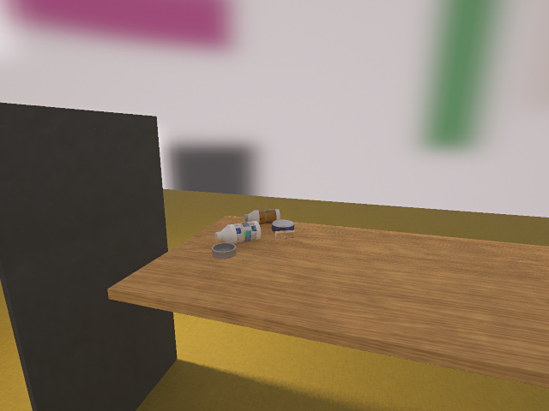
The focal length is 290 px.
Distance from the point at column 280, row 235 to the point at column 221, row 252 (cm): 25
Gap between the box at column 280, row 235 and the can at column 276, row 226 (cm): 1
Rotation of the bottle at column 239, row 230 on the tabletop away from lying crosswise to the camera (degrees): 28
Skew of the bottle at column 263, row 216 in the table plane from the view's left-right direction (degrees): 11
